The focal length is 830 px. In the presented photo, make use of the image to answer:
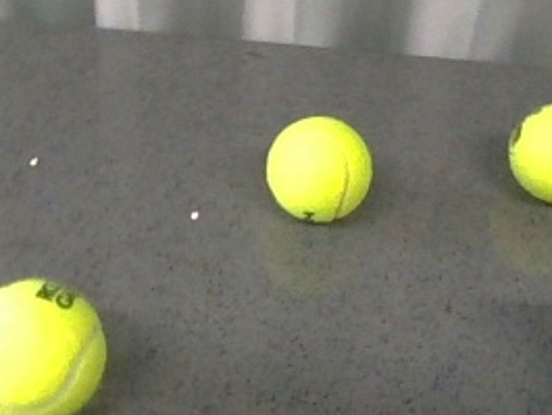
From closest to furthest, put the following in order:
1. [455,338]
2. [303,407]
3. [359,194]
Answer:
[303,407] < [455,338] < [359,194]

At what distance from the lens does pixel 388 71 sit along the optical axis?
2.333ft

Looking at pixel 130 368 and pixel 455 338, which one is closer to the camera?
pixel 130 368

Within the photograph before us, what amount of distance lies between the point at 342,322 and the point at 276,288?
0.143 feet

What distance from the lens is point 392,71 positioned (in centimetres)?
71.2

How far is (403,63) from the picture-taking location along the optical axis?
72.4 centimetres

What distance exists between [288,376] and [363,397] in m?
0.04

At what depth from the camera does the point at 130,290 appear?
0.48m

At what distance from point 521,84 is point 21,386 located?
1.658ft

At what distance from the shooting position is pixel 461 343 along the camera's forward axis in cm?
47.8

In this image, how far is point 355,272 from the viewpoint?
513mm

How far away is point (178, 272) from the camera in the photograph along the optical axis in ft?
1.63

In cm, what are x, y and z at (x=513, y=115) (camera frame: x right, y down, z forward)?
(19.1, -7.5, 67.5)

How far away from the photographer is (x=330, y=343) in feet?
1.53

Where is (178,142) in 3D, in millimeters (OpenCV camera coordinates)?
(-71, -47, 601)

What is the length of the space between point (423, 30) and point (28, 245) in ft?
1.32

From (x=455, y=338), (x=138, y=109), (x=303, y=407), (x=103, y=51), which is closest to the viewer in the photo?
(x=303, y=407)

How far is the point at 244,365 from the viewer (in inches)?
17.71

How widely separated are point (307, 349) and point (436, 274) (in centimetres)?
10.4

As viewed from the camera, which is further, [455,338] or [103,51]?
[103,51]

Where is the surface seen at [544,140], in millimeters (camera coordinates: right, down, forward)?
(177, -45, 555)

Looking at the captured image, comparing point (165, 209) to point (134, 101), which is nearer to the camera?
point (165, 209)
